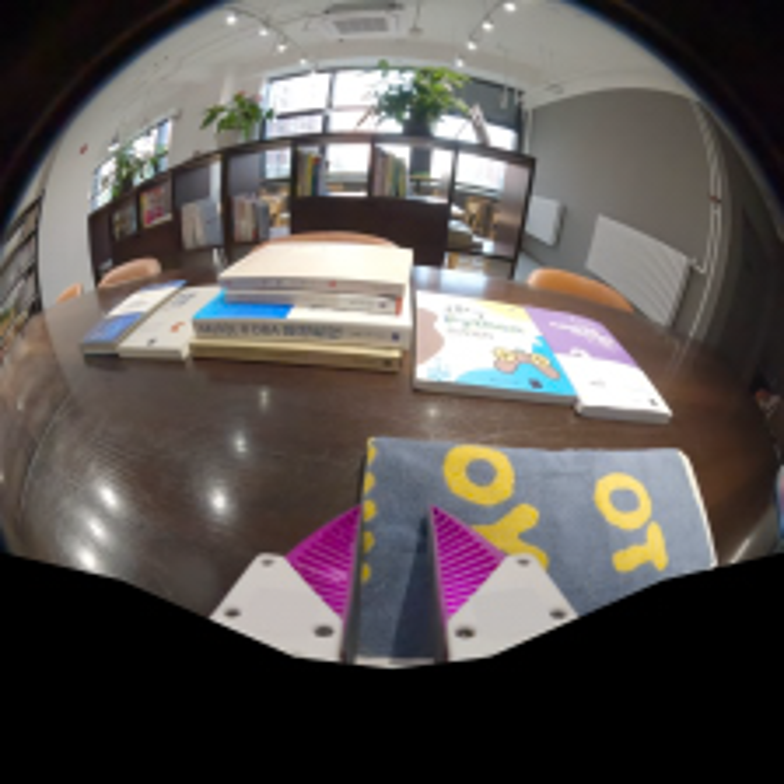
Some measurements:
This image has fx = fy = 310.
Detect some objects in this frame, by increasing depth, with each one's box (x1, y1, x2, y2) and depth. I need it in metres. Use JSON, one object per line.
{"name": "thick book", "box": [357, 438, 718, 665], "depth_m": 0.173}
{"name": "thick book", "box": [192, 290, 413, 350], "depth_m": 0.303}
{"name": "thick book", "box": [189, 340, 402, 371], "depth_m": 0.318}
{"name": "thick book", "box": [224, 290, 402, 315], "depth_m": 0.319}
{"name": "thick book", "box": [220, 242, 413, 298], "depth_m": 0.326}
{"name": "thick book", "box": [525, 308, 672, 424], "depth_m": 0.328}
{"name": "thick book", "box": [119, 287, 220, 360], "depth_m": 0.334}
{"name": "thick book", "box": [413, 290, 578, 406], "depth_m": 0.357}
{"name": "orange chair", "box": [525, 270, 634, 312], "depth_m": 0.693}
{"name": "dark wooden bookshelf", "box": [88, 133, 536, 284], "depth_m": 1.234}
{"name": "white radiator", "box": [525, 196, 564, 245], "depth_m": 3.593}

